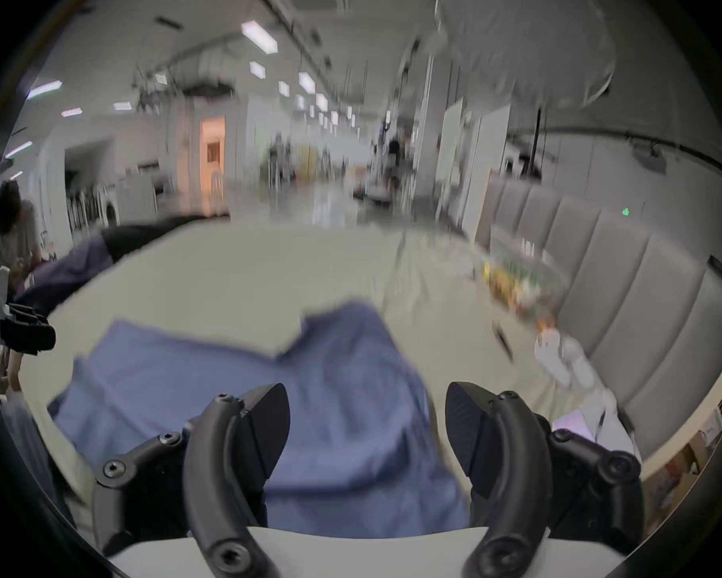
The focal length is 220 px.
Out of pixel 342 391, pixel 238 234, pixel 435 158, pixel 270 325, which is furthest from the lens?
pixel 435 158

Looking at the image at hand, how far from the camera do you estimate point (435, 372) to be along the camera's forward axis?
350 millimetres

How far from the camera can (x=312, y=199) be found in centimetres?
444.4

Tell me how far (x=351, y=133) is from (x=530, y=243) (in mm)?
7105

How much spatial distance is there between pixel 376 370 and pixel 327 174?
7134 mm

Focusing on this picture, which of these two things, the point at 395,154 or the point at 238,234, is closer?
the point at 238,234

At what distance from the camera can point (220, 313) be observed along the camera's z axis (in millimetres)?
419

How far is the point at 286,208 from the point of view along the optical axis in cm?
368.2

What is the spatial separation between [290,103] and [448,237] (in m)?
7.220

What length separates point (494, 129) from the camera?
6.452ft

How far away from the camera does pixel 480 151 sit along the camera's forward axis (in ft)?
8.040

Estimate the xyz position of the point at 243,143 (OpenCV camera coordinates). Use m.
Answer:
(-3.588, -4.355, 5.263)

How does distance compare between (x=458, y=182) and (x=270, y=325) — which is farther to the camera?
(x=458, y=182)

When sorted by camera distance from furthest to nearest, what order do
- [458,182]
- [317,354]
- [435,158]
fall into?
[435,158] > [458,182] > [317,354]

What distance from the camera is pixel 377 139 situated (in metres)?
3.354

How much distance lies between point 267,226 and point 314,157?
6.479 m

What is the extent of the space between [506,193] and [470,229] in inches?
93.92

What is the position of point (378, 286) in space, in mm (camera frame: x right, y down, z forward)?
(46, -6, 576)

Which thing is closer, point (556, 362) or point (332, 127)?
point (556, 362)

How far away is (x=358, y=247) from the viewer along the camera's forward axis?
0.809m

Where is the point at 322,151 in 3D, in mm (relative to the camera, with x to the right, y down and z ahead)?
(-1209, -4235, 6063)

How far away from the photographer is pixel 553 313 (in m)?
0.481

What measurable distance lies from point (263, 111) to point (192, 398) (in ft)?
25.676
